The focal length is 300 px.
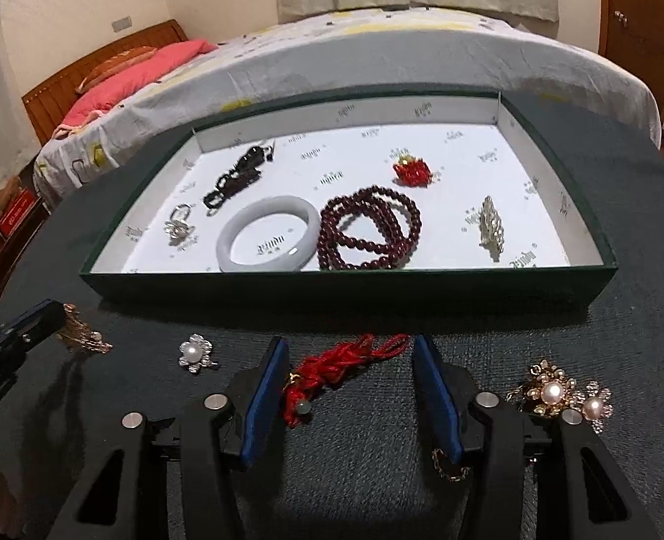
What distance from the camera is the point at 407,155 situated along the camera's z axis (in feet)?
0.683

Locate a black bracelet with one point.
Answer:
[238, 178]

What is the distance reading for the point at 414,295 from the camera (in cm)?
11.8

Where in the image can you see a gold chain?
(452,478)

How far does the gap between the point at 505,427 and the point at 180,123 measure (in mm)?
712

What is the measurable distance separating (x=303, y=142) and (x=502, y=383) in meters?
0.252

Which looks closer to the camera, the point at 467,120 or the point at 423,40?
the point at 467,120

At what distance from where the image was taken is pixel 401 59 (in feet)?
1.239

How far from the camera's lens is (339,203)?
178 millimetres

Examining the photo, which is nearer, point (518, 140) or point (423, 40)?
point (518, 140)

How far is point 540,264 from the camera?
0.437 feet

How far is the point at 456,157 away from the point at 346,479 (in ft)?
0.728

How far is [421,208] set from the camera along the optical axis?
17.7 cm

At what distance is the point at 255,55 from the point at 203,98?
0.143 m

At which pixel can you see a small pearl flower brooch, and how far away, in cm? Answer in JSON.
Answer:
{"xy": [195, 353], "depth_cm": 13.9}

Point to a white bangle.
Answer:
(270, 232)

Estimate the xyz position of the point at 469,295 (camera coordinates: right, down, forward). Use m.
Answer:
(0.056, 0.011, 0.113)

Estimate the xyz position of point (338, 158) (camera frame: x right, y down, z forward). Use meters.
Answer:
(0.004, -0.091, 0.234)

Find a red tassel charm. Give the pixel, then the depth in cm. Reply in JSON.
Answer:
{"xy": [338, 369], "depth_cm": 11.6}

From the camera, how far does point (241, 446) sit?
2.54 inches

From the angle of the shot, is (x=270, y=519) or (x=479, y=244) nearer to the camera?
(x=270, y=519)

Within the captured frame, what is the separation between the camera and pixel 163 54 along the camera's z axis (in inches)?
40.31

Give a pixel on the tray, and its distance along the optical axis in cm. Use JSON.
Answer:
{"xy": [348, 286], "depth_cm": 11.8}
